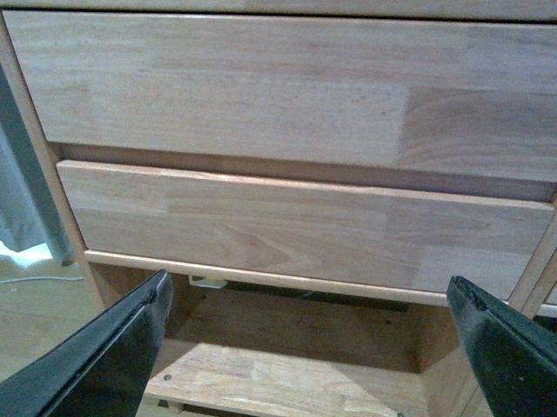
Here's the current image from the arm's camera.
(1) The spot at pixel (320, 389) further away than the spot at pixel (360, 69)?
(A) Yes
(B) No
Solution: A
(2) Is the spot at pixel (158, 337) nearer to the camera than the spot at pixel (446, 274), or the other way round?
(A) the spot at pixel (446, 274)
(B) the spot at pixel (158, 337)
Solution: B
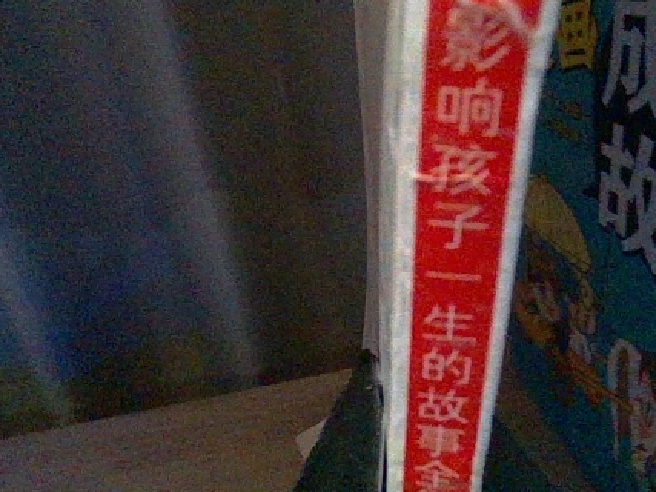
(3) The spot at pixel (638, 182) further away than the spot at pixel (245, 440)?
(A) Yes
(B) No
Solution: B
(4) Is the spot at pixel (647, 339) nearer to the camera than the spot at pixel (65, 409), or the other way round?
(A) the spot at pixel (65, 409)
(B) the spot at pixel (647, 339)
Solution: B
